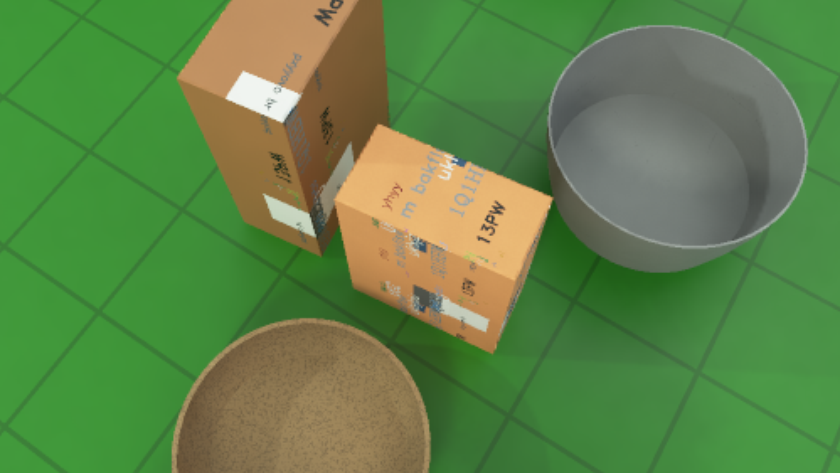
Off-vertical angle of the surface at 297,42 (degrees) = 90
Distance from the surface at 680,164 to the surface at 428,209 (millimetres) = 161
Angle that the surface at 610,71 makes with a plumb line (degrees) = 10
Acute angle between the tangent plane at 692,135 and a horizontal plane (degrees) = 0
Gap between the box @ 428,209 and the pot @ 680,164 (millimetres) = 27
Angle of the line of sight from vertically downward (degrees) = 22
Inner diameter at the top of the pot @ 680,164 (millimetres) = 103
